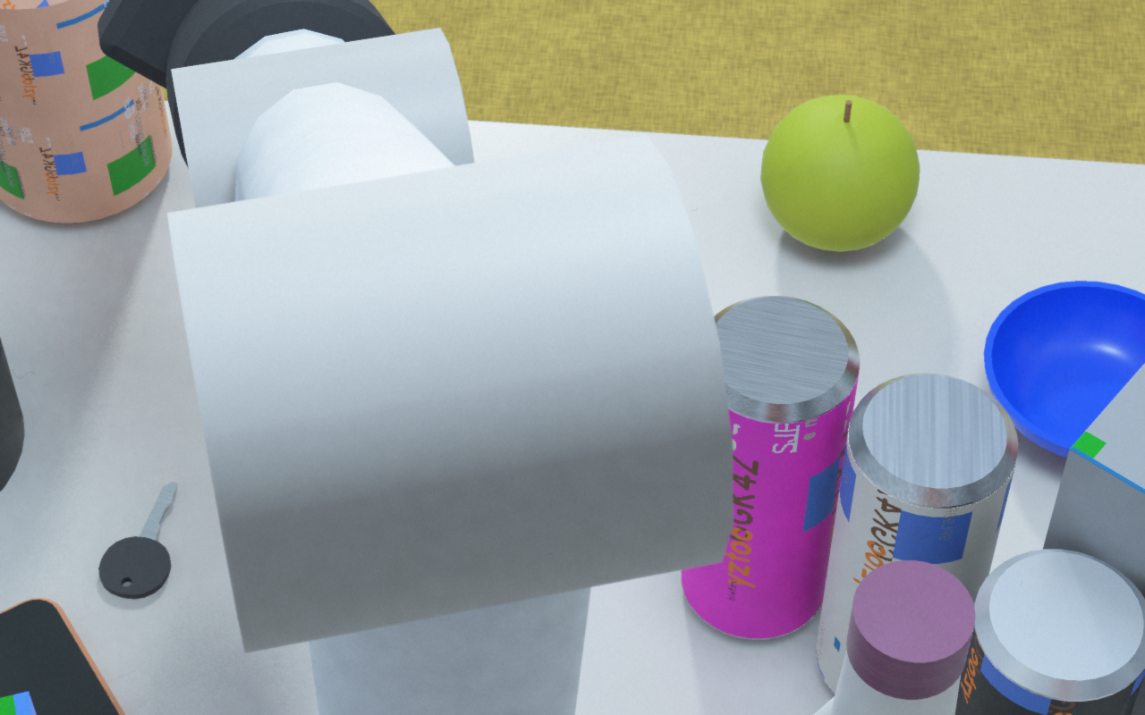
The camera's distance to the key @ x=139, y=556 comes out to 34.0 inches.
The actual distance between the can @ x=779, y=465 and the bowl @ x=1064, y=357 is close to 8.2 inches.
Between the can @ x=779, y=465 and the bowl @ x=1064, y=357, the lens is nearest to the can.
